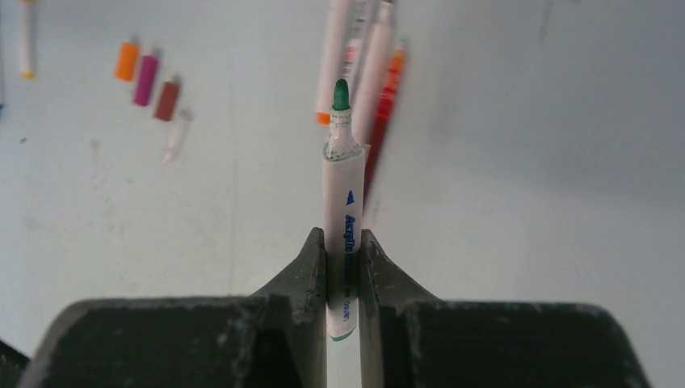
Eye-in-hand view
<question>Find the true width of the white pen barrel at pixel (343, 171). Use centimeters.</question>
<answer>1.1 centimeters</answer>
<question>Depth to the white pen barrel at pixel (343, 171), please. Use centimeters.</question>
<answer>10.1 centimeters</answer>
